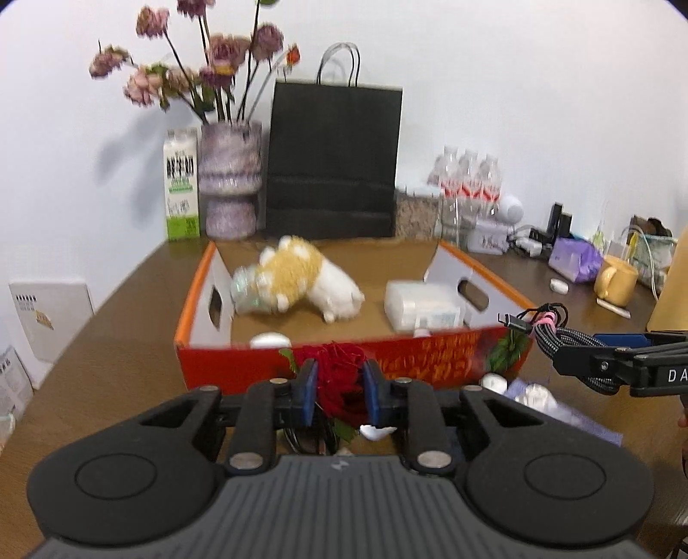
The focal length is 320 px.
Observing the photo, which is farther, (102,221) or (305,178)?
(102,221)

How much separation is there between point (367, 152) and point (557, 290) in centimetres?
46.3

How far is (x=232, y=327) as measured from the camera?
0.349 metres

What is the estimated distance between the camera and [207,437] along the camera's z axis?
0.074 metres

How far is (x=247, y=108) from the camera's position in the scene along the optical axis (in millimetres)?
608

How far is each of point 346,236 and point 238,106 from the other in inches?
14.02

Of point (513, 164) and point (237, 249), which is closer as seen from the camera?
point (237, 249)

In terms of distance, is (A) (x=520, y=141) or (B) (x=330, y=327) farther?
(A) (x=520, y=141)

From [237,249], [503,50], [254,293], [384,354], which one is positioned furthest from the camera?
[503,50]

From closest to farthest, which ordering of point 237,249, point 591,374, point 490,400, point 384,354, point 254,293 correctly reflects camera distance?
point 490,400 < point 591,374 < point 384,354 < point 254,293 < point 237,249

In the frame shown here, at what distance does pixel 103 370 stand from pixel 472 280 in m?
0.446

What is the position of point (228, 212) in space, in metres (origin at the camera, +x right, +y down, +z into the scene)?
(-0.228, -0.153, 0.615)

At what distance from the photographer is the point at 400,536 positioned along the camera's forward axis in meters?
0.039

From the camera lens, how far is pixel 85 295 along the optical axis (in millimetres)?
744

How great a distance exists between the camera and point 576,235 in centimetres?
83.2

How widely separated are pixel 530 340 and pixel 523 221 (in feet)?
2.251

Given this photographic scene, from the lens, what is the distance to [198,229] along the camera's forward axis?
643 mm

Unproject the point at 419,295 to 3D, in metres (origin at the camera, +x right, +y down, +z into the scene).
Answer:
(0.092, 0.009, 0.371)

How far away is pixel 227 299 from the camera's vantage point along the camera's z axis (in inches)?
14.49

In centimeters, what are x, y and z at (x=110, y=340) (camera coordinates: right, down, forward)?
(-27.0, 6.1, 30.2)

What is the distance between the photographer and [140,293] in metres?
0.404

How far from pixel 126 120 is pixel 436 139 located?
770 millimetres

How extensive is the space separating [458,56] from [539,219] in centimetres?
53.0
